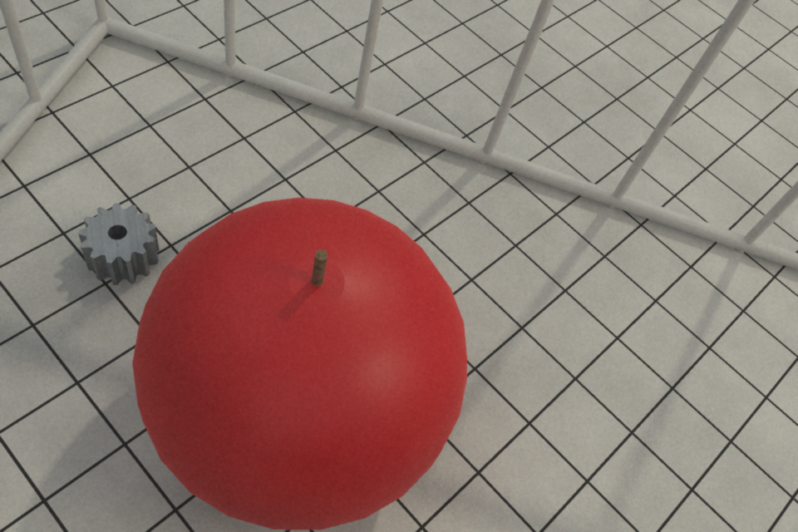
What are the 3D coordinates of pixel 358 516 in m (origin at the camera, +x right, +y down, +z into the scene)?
(-0.009, 0.057, 0.173)

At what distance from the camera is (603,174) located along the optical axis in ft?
0.97

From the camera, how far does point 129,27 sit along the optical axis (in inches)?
11.26

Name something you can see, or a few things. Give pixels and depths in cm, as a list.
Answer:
- gear (119,243): 22.7 cm

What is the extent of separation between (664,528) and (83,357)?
177 millimetres

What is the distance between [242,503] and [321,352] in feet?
0.13

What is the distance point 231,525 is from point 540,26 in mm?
172

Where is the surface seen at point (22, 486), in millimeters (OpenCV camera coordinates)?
(-98, 58, 197)

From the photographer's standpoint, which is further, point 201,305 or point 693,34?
point 693,34

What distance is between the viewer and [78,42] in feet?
0.91

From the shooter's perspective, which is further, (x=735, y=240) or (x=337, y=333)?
(x=735, y=240)

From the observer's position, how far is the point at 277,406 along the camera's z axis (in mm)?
150

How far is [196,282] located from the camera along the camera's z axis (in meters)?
0.16

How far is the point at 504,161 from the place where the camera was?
0.28 metres

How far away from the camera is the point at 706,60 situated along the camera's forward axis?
226 millimetres

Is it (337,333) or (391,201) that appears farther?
(391,201)

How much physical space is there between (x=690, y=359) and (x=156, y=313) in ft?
0.58

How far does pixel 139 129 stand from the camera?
0.27m
